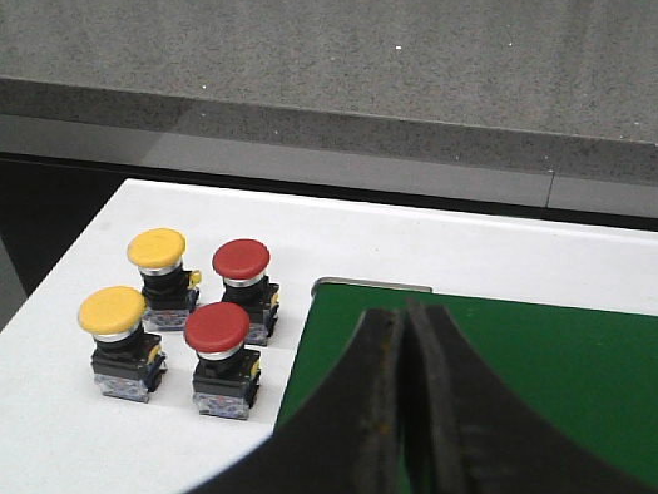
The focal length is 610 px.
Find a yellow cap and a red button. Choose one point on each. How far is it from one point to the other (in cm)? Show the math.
Yellow cap: pixel (112, 310), depth ≈ 37.5 cm
Red button: pixel (217, 327), depth ≈ 36.8 cm
Offset in the image plane ≈ 6.6 cm
Depth offset = 37.5 − 36.8 = 0.7 cm
Straight-line distance = √(offset in the image plane² + depth offset²) = √(6.6² + 0.7²) = 6.6 cm
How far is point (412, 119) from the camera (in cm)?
53.6
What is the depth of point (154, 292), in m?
0.436
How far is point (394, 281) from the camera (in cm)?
51.2
